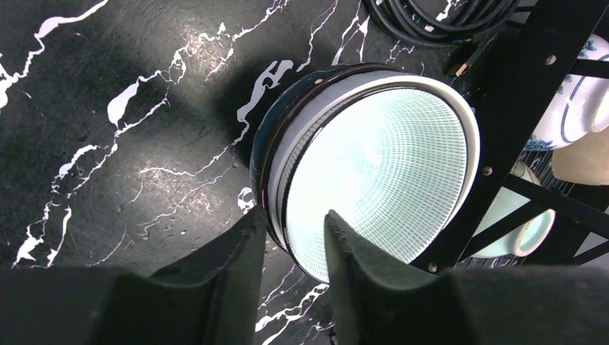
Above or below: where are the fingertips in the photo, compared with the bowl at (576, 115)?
below
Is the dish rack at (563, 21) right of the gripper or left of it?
right
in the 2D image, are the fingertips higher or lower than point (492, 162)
lower
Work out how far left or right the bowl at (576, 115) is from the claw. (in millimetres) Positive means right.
232
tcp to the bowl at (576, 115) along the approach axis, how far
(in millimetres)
119
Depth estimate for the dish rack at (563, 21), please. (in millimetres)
237
